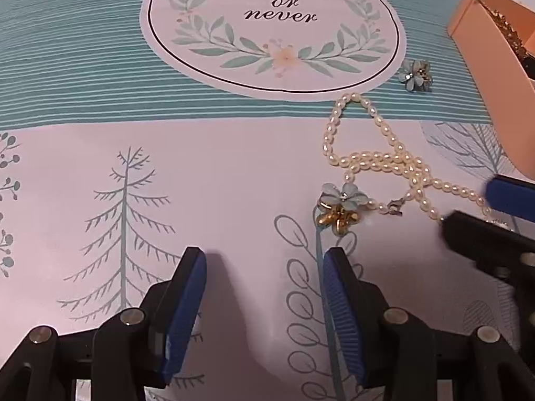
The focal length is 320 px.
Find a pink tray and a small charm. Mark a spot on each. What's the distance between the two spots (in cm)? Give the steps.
Pink tray: pixel (532, 141), depth: about 15.1 cm
Small charm: pixel (340, 205), depth: about 14.5 cm
Offset in the image plane: about 13.6 cm
Depth offset = 15.1 - 14.5 = 0.6 cm
Straight-line distance = sqrt(offset in the image plane^2 + depth offset^2) = sqrt(13.6^2 + 0.6^2) = 13.6 cm
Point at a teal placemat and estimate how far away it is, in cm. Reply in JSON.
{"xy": [51, 46], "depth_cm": 18.2}
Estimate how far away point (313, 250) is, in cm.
13.5
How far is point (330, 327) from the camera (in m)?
0.120
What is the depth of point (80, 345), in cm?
6.8
